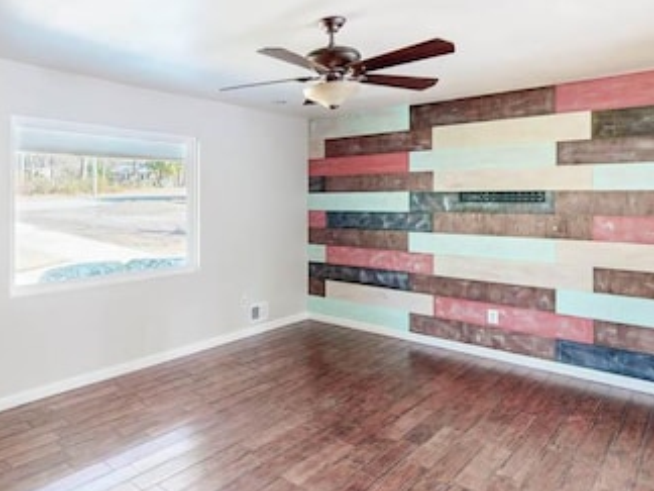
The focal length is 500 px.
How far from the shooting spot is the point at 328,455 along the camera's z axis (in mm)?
3104

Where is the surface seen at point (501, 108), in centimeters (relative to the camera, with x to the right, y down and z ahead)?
(152, -128, 483)

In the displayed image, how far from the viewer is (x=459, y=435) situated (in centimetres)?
350

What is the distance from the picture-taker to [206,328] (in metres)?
4.93

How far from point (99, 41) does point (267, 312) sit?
3571mm

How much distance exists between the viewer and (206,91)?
14.1ft

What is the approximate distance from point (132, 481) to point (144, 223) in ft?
7.54

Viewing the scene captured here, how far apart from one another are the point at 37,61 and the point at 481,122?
3864 millimetres

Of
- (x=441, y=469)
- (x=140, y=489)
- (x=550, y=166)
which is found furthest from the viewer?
(x=550, y=166)

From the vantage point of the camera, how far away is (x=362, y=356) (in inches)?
196

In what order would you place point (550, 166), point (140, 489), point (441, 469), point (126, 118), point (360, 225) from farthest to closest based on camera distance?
point (360, 225)
point (550, 166)
point (126, 118)
point (441, 469)
point (140, 489)

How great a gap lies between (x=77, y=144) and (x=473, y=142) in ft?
11.7

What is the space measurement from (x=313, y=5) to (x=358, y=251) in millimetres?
3595

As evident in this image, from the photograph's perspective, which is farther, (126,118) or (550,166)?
(550,166)

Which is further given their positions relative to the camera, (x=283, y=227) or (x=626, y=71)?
(x=283, y=227)

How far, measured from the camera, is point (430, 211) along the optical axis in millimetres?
5296

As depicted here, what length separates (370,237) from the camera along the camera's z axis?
18.8 feet

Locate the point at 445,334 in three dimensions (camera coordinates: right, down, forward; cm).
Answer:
(108, 84, 535)

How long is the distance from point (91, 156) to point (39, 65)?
0.81m

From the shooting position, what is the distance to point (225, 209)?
504 centimetres

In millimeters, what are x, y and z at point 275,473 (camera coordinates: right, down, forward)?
(-314, 1221, 2856)

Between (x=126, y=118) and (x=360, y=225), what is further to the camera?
(x=360, y=225)

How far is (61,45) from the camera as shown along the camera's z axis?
2.83m
